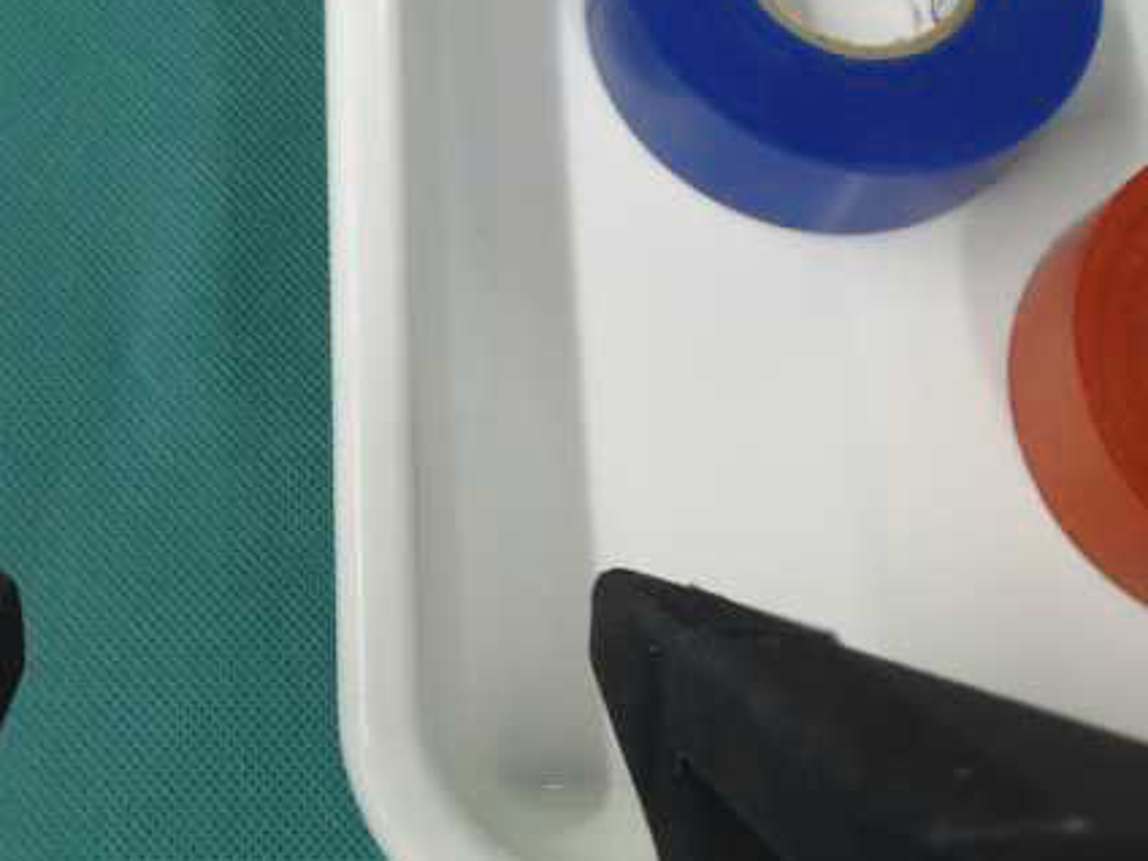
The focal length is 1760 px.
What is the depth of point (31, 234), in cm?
25.8
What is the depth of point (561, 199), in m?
0.27
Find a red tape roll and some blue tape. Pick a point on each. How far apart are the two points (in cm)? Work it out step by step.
Red tape roll: at (1103, 320), depth ~ 24.5 cm
Blue tape: at (802, 136), depth ~ 24.9 cm
Gap across the image ~ 4.9 cm
Depth gap = 24.9 - 24.5 = 0.4 cm
Straight-line distance = sqrt(gap across the image**2 + depth gap**2) = sqrt(4.9**2 + 0.4**2) = 4.9 cm
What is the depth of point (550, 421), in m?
0.26
